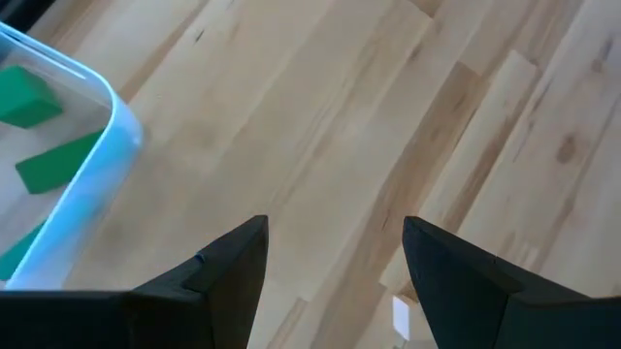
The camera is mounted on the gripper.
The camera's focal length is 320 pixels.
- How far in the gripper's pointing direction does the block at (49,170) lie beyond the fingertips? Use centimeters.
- 12.7cm ahead.
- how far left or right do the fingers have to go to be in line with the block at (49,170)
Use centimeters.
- 21.1cm left, roughly.
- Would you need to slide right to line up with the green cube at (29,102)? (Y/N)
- N
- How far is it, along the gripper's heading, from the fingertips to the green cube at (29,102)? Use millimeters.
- Close to 130mm.
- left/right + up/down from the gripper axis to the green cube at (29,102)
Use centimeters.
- You'd move 21.3cm left and 3.0cm up.
